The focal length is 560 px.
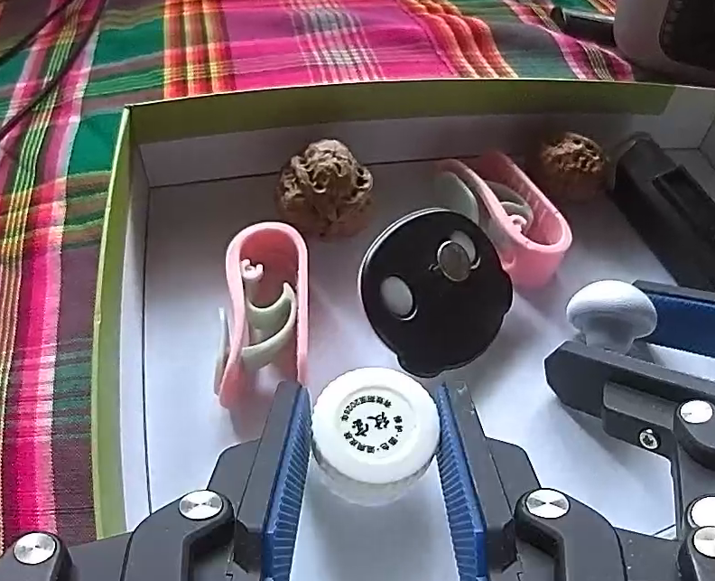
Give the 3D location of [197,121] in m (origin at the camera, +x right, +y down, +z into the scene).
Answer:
(-0.049, -0.051, 0.159)

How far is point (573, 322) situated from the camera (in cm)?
14.9

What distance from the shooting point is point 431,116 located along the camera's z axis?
17.8 cm

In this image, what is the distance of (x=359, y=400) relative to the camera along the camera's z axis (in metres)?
0.11

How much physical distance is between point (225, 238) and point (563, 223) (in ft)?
0.34

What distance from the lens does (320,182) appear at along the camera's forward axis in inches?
5.90

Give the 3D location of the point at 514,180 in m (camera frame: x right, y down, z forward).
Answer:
(0.050, -0.035, 0.170)

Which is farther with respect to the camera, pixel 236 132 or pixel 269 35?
pixel 269 35

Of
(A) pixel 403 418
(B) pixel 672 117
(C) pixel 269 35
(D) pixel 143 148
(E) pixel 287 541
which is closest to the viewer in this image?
(E) pixel 287 541

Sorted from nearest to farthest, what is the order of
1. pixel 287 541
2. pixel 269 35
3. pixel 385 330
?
pixel 287 541 < pixel 385 330 < pixel 269 35

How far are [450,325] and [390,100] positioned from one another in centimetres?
7.7

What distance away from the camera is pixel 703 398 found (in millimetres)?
101

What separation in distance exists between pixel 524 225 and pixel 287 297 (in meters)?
0.07

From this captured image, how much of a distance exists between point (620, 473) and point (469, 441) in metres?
0.06

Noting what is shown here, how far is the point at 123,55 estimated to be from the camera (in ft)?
0.74

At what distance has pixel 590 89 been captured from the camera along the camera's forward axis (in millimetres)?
183

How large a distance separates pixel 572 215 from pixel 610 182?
0.82 inches

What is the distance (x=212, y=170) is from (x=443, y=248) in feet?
0.28

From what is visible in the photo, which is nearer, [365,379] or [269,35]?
[365,379]

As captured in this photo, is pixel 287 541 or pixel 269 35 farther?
pixel 269 35

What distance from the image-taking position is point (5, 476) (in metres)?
0.12

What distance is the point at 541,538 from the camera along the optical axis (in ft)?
0.24

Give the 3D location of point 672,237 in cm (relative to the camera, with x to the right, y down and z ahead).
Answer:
(10.7, -1.7, 16.7)
